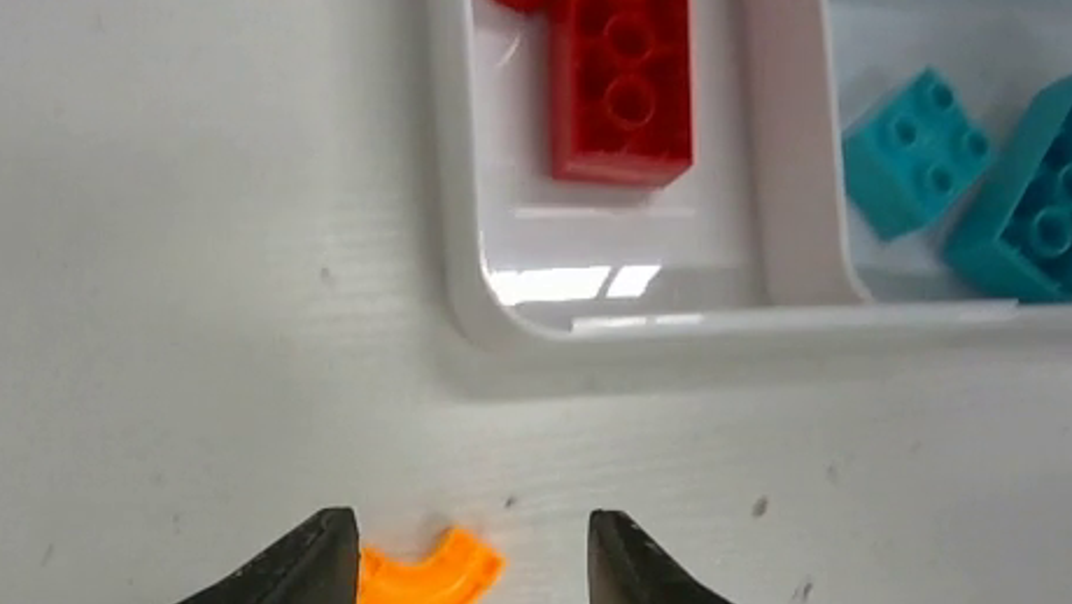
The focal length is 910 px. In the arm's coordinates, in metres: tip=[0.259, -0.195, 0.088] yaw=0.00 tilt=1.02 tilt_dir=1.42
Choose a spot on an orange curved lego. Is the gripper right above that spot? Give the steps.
Orange curved lego: at (408, 598)
Going straight down, the gripper lands at: (422, 531)
Offset right in the image ≈ -0.003 m
Offset up in the image ≈ -0.015 m
Image right, in the arm's axes = (cos(yaw), sin(yaw)) = (cos(0.00), sin(0.00)) = (1.000, 0.000)
Image up, in the arm's axes = (-sin(yaw), cos(yaw)) = (0.000, 1.000)
Move = offset right · image right + offset up · image up = -0.003 · (1.000, 0.000) + (-0.015) · (0.000, 1.000) = (-0.003, -0.015) m
New position = tip + move = (0.259, -0.195) + (-0.003, -0.015) = (0.256, -0.210) m
Length of the move = √((-0.003)² + (-0.015)²) = 0.015 m
Lined up (within 0.02 m)? 0.015 < 0.02, so yes
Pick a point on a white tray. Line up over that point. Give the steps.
White tray: at (819, 10)
Going straight down, the gripper lands at: (422, 531)
Offset right in the image ≈ 0.090 m
Offset up in the image ≈ 0.125 m
Image right, in the arm's axes = (cos(yaw), sin(yaw)) = (cos(0.00), sin(0.00)) = (1.000, 0.000)
Image up, in the arm's axes = (-sin(yaw), cos(yaw)) = (0.000, 1.000)
Move = offset right · image right + offset up · image up = 0.090 · (1.000, 0.000) + 0.125 · (0.000, 1.000) = (0.090, 0.125) m
New position = tip + move = (0.259, -0.195) + (0.090, 0.125) = (0.349, -0.070) m
Length of the move = √(0.090² + 0.125²) = 0.154 m
Lined up before moving (within 0.02 m)? 0.154 ≥ 0.02, so no
